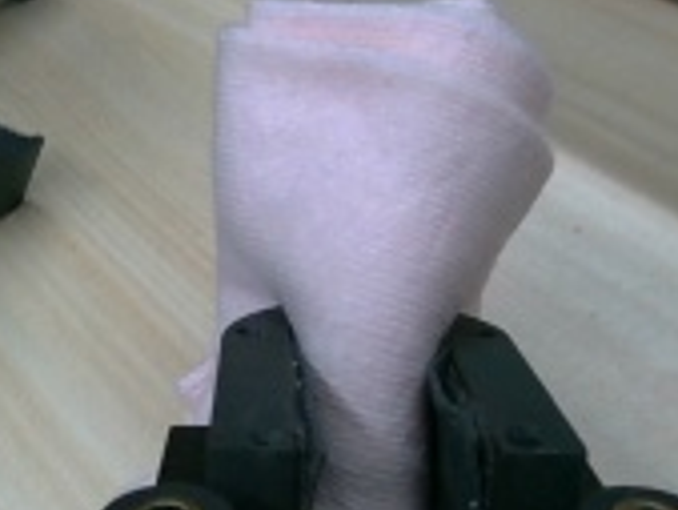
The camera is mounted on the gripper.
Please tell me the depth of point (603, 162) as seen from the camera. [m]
Close to 0.171 metres.
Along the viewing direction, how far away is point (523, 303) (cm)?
15.9 centimetres from the camera.
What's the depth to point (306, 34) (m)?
Looks like 0.096 metres.
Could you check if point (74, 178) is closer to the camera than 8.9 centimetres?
No.
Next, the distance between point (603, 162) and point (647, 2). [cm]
4.3 centimetres or so.
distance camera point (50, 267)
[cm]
The depth is 18.9 centimetres.
